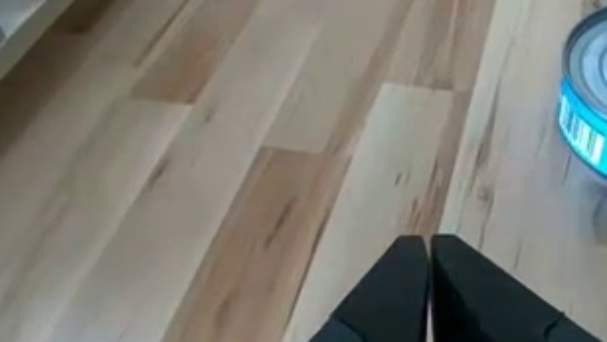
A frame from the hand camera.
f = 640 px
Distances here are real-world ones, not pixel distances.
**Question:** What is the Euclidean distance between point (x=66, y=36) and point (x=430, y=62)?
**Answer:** ~8.3 inches

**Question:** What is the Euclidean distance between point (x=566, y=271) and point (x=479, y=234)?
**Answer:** ~1.4 inches

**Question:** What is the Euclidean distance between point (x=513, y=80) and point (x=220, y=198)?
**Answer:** ~5.7 inches

